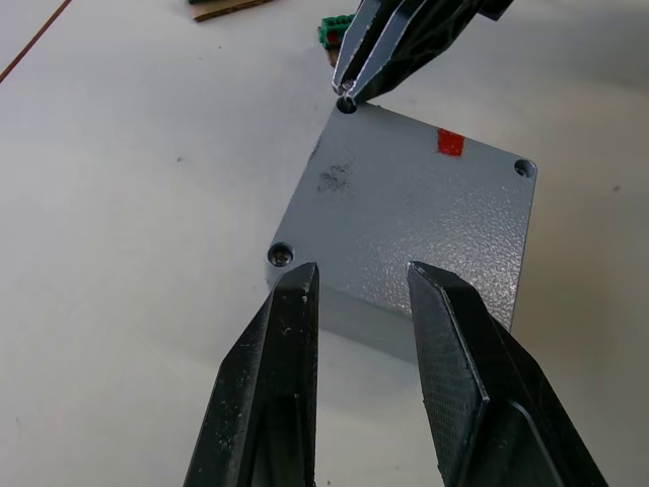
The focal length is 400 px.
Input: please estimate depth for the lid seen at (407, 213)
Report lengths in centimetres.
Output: 13.0 centimetres
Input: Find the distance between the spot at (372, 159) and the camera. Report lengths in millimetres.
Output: 136 millimetres
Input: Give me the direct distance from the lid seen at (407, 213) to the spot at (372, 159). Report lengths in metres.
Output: 0.022 metres
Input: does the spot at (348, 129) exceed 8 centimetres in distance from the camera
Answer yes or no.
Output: Yes
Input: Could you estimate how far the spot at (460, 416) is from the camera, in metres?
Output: 0.063 metres
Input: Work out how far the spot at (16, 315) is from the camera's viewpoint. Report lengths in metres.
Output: 0.157 metres
